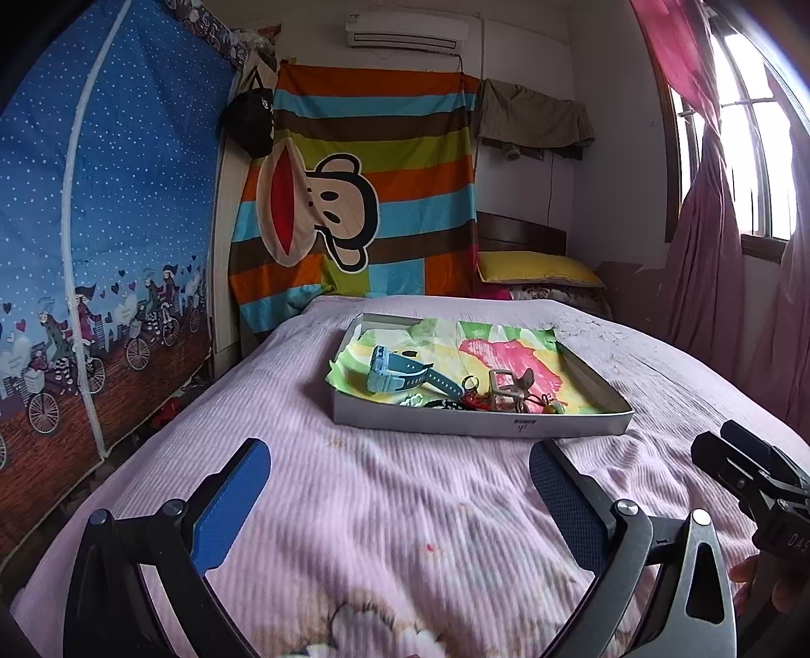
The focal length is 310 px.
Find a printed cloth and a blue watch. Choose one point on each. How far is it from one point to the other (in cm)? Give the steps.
Printed cloth: pixel (361, 202), depth ≈ 155.6 cm
Blue watch: pixel (403, 378), depth ≈ 33.2 cm
Gap in the image plane ≈ 87.8 cm
Depth gap = 155.6 - 33.2 = 122.4 cm
Distance = √(gap in the image plane² + depth gap²) = √(87.8² + 122.4²) = 150.6 cm
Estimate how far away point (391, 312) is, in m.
0.611
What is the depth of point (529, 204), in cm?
171.7
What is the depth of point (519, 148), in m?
1.570
